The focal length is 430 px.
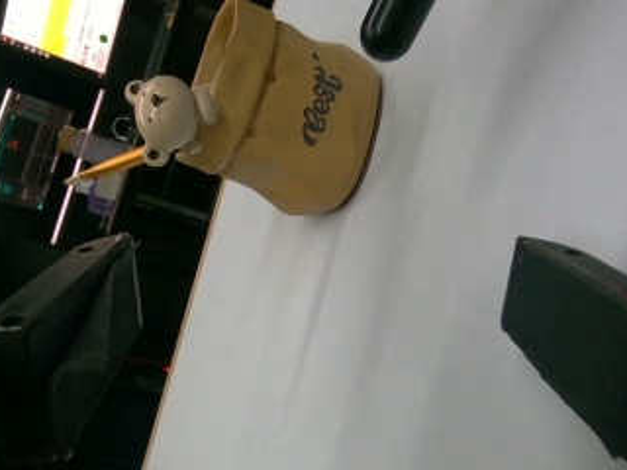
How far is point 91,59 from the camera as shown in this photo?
139.5 cm

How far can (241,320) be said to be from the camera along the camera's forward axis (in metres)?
0.284

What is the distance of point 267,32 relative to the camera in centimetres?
17.4

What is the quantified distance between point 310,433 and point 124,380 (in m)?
1.818

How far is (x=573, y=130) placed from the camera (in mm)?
117

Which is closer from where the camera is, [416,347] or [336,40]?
[416,347]

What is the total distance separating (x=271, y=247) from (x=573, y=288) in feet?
0.684

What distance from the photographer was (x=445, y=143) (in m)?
0.159

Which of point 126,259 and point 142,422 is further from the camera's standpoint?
point 142,422

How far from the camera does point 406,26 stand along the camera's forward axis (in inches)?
3.55

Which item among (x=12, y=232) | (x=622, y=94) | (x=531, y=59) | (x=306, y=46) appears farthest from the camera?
(x=12, y=232)

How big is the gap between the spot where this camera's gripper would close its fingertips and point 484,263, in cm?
5.2

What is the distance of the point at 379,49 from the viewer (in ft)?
0.302

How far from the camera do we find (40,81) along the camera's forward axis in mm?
1337

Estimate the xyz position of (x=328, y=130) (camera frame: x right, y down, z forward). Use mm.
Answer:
(6, -45, 184)

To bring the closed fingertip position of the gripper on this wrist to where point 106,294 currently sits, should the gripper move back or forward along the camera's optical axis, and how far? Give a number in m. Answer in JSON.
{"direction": "back", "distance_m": 0.036}

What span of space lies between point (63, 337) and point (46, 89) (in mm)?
1619

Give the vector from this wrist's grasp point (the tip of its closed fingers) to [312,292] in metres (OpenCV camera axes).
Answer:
(-0.002, 0.021, 0.099)

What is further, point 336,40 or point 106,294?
point 336,40

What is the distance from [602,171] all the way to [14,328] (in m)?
0.127

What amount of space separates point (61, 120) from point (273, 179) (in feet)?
4.883

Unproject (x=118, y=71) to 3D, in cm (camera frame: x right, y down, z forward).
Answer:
(-71.6, -60.0, 150.3)

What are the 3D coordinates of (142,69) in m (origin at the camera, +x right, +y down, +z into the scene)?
(-0.674, -0.650, 1.618)

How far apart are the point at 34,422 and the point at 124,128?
162.6 centimetres

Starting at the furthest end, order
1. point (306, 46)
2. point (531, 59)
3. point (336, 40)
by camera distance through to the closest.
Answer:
point (336, 40), point (306, 46), point (531, 59)

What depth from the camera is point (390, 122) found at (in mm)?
193

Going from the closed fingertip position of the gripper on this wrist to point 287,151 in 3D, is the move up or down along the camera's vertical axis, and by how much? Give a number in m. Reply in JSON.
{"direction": "up", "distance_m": 0.043}
